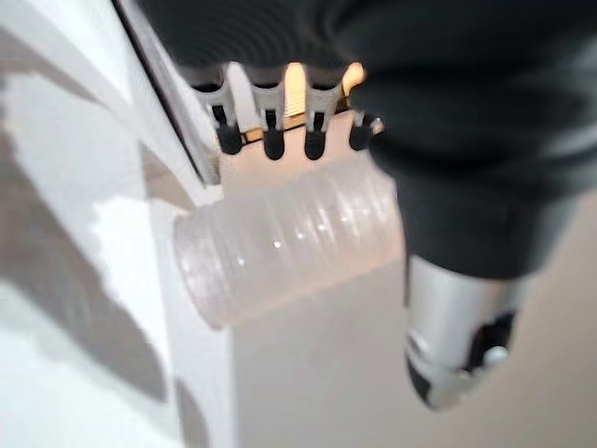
Q: Of point [545, 220] and point [67, 246], is the latter farther from the camera? Answer yes or no.
A: yes
Q: Quick one: depth of point [510, 333]? (in inches)
A: 2.6 in
Q: depth from camera for point [410, 364]
(in inches)
A: 3.0 in
Q: Give me the range from the camera to point [172, 33]. (in inches)
A: 2.7 in
Q: Point [376, 105] is how far from the camera? (in inches)
A: 2.2 in
Q: Looking at this photo, what's the depth of point [474, 355]? (in inches)
A: 2.6 in
